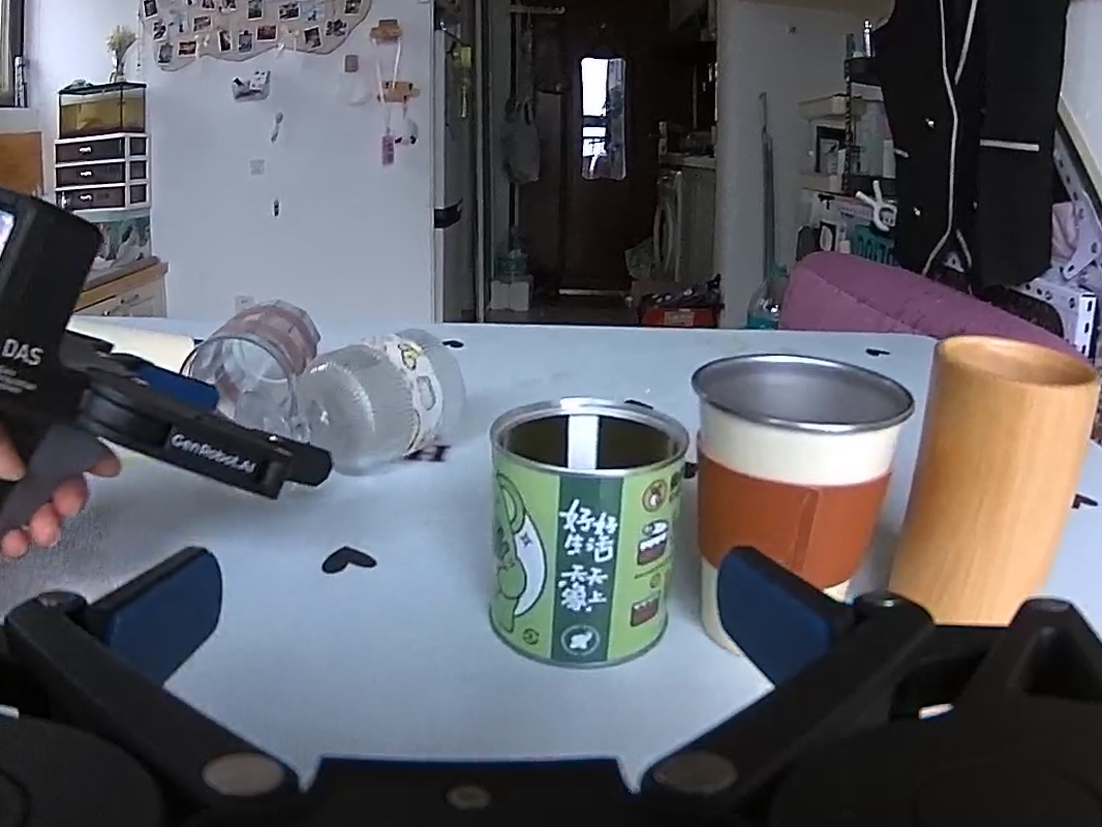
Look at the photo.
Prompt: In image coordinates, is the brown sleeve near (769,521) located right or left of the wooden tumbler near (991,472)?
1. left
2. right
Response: 1

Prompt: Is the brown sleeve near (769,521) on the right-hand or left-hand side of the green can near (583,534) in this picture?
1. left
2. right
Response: 2

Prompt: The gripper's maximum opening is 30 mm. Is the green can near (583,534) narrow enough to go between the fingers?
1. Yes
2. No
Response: 2

